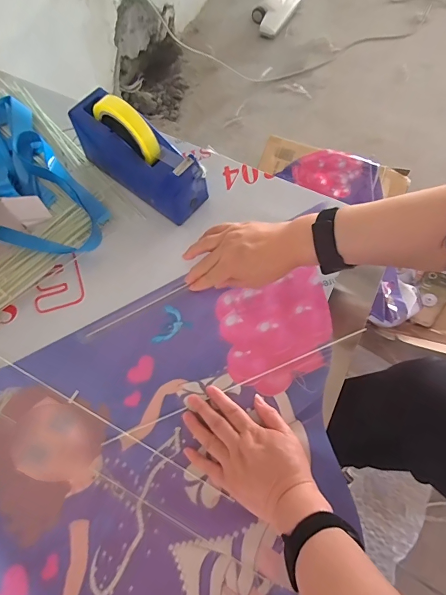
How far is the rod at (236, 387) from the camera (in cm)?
47.7
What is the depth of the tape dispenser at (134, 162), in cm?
53.8
